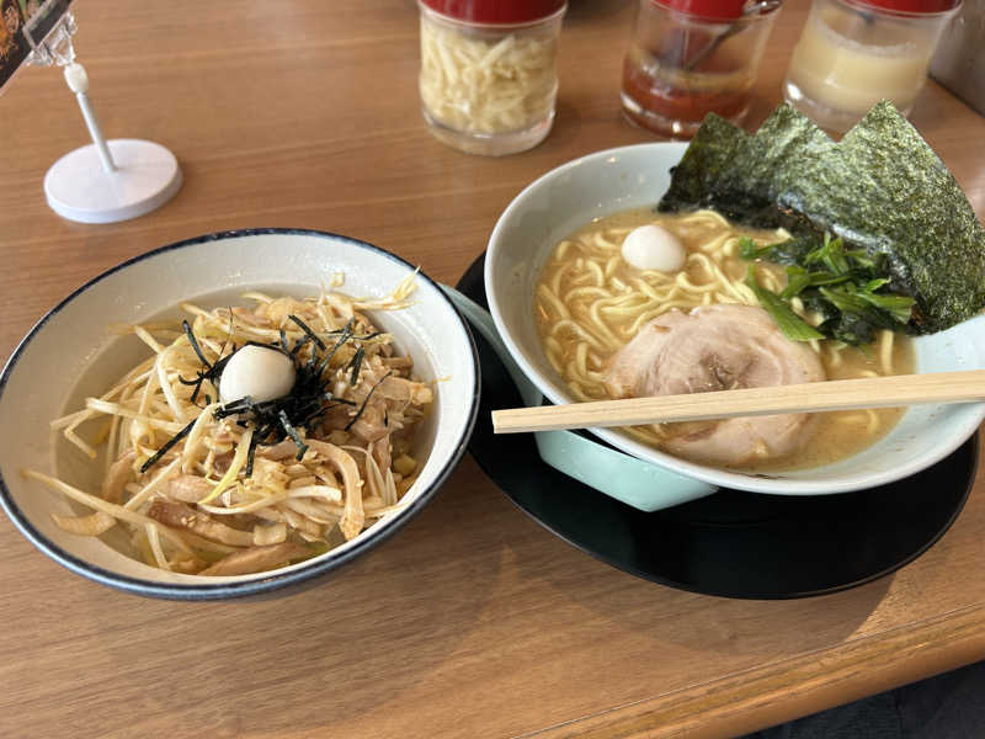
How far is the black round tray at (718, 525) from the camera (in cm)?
28.9
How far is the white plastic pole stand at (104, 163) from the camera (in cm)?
44.9
